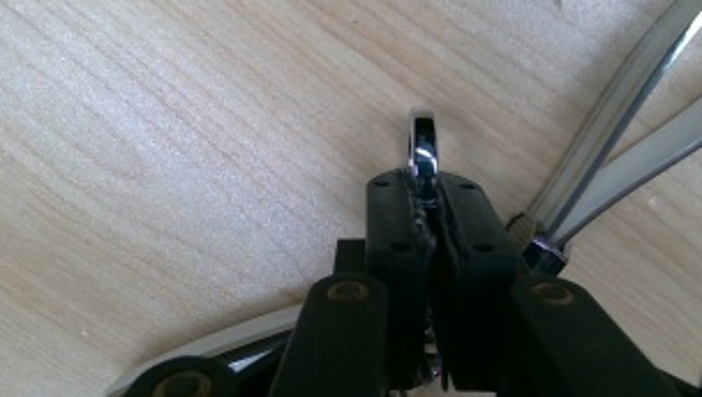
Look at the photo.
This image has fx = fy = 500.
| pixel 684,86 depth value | 99 mm |
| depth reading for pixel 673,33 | 95 mm |
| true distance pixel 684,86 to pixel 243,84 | 90 mm |
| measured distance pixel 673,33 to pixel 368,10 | 61 mm |
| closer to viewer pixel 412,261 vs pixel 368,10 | pixel 412,261 |
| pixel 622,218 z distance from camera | 105 mm |
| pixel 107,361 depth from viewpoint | 119 mm |
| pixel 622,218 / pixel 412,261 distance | 58 mm |
